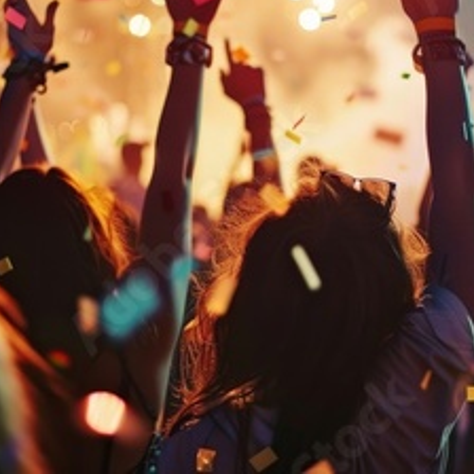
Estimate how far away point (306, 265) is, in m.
1.851
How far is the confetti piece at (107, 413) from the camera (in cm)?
197.0
